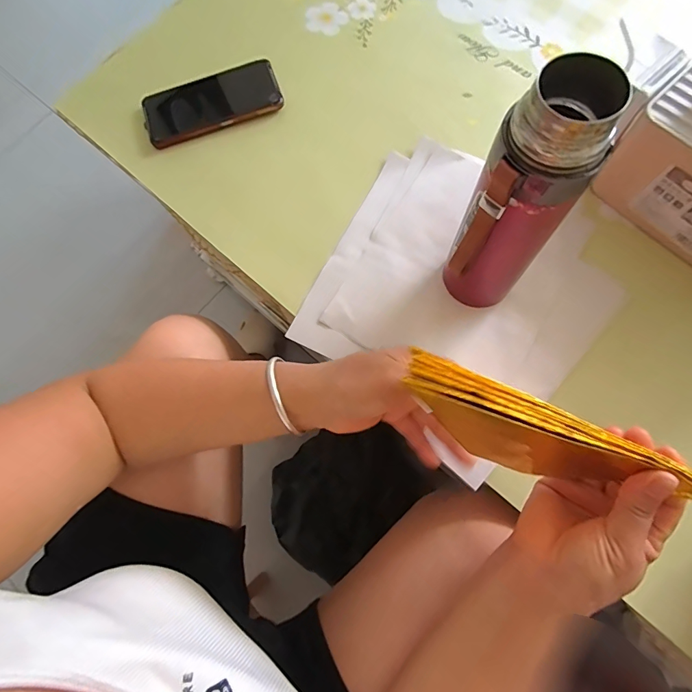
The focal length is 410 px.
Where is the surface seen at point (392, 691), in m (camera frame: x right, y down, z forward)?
(0.037, 0.277, 0.325)

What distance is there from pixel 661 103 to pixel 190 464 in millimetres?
550

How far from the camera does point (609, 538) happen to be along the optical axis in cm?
25.1

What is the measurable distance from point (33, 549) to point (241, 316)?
2.190ft

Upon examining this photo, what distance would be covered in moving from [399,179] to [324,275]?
0.145 m

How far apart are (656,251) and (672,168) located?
8.7cm

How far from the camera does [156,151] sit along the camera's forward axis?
489 mm

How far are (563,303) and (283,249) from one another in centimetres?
38.0

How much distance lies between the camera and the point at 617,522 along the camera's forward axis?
0.828ft

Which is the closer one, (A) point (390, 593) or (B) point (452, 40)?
(A) point (390, 593)

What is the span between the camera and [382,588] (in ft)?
1.256

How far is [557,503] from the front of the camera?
0.951 ft

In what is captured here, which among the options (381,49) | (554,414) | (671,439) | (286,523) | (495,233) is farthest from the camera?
(286,523)

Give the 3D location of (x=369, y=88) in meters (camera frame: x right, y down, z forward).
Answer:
(0.031, -0.335, 0.527)

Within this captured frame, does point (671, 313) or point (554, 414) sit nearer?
point (554, 414)

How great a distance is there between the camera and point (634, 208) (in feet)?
1.339

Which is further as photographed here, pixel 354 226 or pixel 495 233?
pixel 354 226

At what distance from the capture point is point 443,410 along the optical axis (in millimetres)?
313

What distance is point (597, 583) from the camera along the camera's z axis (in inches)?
9.79

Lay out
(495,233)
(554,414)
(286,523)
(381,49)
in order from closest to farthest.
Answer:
(554,414) → (495,233) → (381,49) → (286,523)

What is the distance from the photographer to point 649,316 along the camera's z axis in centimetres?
39.2

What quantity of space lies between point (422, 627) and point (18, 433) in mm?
338

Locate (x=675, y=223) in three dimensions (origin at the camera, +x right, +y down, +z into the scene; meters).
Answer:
(0.313, -0.116, 0.386)
